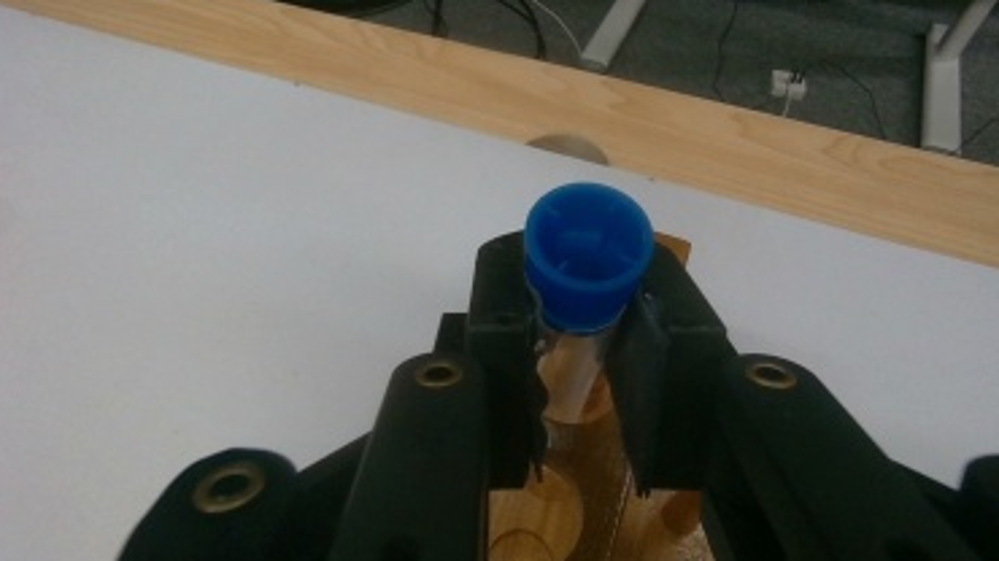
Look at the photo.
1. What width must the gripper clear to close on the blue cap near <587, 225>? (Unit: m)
0.017 m
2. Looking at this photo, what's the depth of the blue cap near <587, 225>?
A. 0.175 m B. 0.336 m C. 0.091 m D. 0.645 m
C
